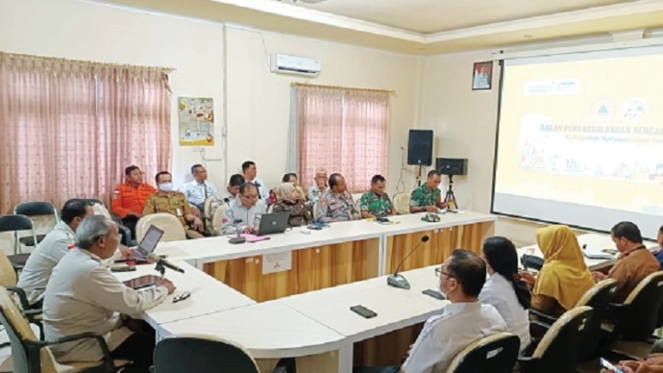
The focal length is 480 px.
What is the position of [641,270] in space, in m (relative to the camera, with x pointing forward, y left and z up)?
(3.13, -2.02, -0.55)

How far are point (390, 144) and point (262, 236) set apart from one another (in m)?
4.44

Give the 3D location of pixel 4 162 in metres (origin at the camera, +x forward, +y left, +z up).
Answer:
(4.71, 3.21, 0.23)

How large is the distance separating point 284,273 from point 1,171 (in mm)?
3095

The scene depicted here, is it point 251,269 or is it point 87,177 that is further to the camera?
point 87,177

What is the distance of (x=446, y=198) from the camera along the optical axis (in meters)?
7.75

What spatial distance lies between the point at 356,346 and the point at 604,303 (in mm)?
1421

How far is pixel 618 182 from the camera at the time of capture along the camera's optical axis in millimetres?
5879

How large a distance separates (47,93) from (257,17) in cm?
241

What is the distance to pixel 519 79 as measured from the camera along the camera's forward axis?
6.83 m

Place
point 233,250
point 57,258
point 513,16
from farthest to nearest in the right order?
1. point 513,16
2. point 233,250
3. point 57,258

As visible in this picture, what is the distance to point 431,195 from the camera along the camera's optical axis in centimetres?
609

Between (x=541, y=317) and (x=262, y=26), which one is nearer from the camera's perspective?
(x=541, y=317)

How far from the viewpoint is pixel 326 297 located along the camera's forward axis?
265 cm

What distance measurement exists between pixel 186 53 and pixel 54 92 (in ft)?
5.10

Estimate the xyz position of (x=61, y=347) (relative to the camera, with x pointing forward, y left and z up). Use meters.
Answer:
(2.29, 1.29, -0.77)

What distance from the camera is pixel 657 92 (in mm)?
5449

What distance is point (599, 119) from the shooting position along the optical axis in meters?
6.00

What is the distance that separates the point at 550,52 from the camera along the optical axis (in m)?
6.41

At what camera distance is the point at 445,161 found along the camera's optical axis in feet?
25.3

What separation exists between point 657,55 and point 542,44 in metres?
1.56

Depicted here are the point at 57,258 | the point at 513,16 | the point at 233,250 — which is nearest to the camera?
the point at 57,258

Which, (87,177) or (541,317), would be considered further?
(87,177)
